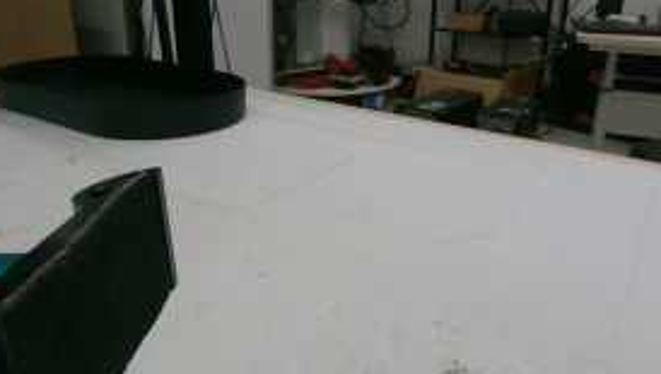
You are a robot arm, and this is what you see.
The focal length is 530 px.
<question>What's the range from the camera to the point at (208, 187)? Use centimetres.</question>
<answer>about 34.8 centimetres</answer>
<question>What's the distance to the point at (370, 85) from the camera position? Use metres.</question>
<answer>about 3.093 metres</answer>
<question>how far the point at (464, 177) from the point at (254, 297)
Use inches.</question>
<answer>about 7.4 inches</answer>
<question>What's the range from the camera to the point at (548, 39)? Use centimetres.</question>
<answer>about 279.7 centimetres</answer>
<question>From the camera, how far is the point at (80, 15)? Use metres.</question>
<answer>about 2.321 metres</answer>
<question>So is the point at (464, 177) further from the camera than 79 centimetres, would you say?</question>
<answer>no</answer>
